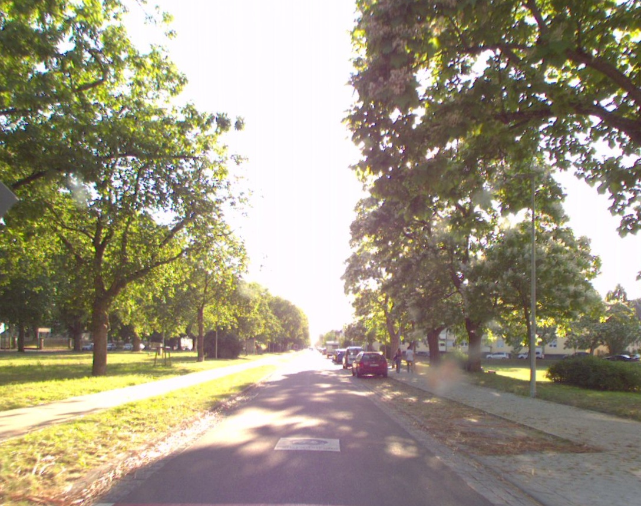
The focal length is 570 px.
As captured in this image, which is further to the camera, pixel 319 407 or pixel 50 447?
pixel 319 407

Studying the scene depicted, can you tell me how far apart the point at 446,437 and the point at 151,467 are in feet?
17.9

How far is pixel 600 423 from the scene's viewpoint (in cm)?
1137

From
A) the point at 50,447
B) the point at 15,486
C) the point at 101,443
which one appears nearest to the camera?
the point at 15,486

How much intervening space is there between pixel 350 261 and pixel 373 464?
5200 centimetres

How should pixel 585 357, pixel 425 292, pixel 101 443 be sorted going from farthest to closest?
1. pixel 425 292
2. pixel 585 357
3. pixel 101 443

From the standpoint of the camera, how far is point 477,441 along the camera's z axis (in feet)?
30.7

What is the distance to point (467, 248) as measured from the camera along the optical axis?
33.2 metres

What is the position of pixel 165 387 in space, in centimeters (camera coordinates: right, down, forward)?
(-520, 444, 1841)

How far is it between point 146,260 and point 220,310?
76.6 feet

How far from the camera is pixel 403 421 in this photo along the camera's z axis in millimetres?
12277

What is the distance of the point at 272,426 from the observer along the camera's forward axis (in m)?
10.7

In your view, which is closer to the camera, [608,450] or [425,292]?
[608,450]

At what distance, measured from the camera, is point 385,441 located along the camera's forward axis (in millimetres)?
9192

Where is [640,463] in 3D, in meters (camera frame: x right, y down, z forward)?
(4.22, 2.74, 7.33)

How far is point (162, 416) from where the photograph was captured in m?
11.0

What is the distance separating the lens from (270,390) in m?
21.3

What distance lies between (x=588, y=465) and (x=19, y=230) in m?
16.2

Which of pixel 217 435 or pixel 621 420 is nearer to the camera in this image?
pixel 217 435

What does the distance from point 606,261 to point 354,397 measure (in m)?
20.8

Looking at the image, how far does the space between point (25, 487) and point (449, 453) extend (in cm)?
577

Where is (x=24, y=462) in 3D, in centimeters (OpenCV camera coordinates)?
(-359, 250, 650)

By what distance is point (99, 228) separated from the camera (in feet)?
70.0
